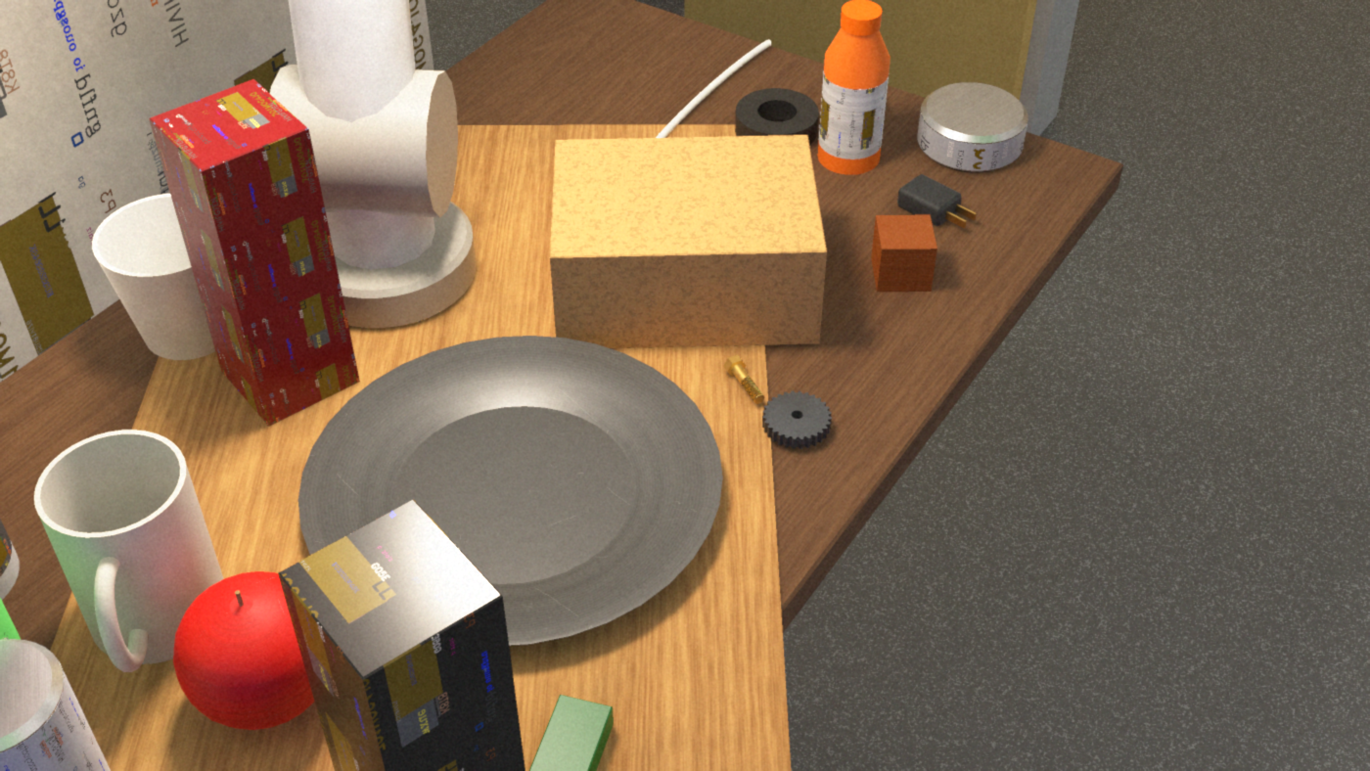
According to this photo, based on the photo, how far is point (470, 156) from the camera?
121.9 centimetres

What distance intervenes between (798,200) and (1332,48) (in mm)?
1893

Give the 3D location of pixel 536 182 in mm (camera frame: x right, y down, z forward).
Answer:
(-117, -160, 1193)

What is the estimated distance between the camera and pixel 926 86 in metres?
2.336

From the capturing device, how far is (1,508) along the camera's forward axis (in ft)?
3.109

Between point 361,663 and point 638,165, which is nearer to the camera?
point 361,663

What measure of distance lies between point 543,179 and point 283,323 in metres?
0.305

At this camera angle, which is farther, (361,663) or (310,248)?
(310,248)

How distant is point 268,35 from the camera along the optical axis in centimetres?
141.2

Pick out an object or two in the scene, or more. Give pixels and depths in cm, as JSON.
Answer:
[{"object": "can", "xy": [972, 127], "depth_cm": 119.1}]

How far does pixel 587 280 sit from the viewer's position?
3.307 feet

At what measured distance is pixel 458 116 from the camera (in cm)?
126.5

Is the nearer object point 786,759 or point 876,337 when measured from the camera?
point 786,759

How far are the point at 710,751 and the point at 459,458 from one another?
267mm

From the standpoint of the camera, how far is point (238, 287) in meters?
0.917

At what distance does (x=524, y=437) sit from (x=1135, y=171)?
1.587 m

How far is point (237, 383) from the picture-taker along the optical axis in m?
1.011

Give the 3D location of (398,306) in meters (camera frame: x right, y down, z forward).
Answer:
(-0.198, -0.055, 1.052)
